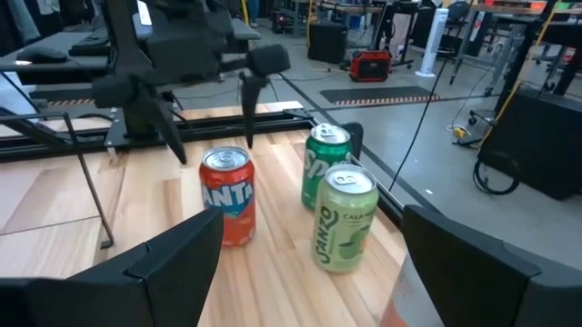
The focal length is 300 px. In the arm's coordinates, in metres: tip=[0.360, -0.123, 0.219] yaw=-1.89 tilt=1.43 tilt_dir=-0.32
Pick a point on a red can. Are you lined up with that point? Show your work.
Red can: at (227, 168)
Going straight down, the gripper lands: below the picture
Error right in the picture ~ -0.074 m
Error up in the picture ~ 0.195 m
Picture right, in the arm's axes = (cos(yaw), sin(yaw)) = (cos(-1.89), sin(-1.89)) = (-0.314, -0.949)
Picture up, in the arm's axes = (-sin(yaw), cos(yaw)) = (0.949, -0.314)
Move = error right * picture right + error up * picture up = -0.074 * (-0.314, -0.949) + 0.195 * (0.949, -0.314) = (0.208, 0.009) m
New position = tip + move = (0.360, -0.123) + (0.208, 0.009) = (0.568, -0.114) m
Distance to move = sqrt(0.208**2 + 0.009**2) = 0.208 m
Lined up (within 0.02 m)? 0.208 >= 0.02, so no
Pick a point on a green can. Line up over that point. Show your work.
Green can: at (348, 195)
Going straight down, the gripper lands: below the picture
Error right in the picture ~ 0.055 m
Error up in the picture ~ 0.159 m
Picture right, in the arm's axes = (cos(yaw), sin(yaw)) = (cos(-1.89), sin(-1.89)) = (-0.314, -0.949)
Picture up, in the arm's axes = (-sin(yaw), cos(yaw)) = (0.949, -0.314)
Move = error right * picture right + error up * picture up = 0.055 * (-0.314, -0.949) + 0.159 * (0.949, -0.314) = (0.134, -0.102) m
New position = tip + move = (0.360, -0.123) + (0.134, -0.102) = (0.494, -0.225) m
Distance to move = sqrt(0.134**2 + (-0.102)**2) = 0.168 m
Already lined up (within 0.02 m)? 0.168 >= 0.02, so no
